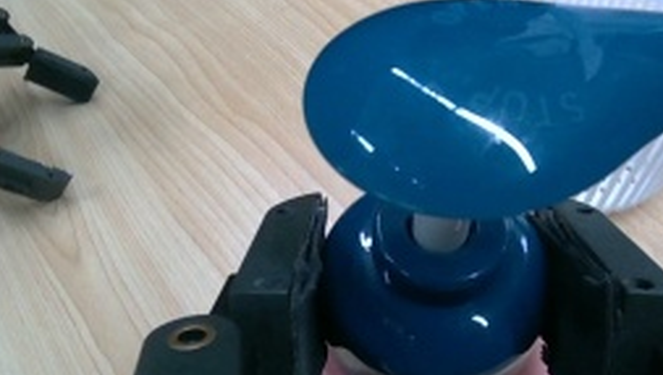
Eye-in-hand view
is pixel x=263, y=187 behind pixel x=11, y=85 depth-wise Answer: Nope.
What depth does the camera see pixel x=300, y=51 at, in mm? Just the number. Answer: 410
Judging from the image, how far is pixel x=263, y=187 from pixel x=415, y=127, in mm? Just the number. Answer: 277
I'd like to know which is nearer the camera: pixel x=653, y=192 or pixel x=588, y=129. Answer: pixel x=588, y=129
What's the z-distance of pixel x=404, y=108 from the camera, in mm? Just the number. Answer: 61
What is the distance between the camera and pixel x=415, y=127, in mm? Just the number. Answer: 61
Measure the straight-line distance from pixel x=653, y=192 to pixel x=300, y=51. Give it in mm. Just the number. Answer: 249
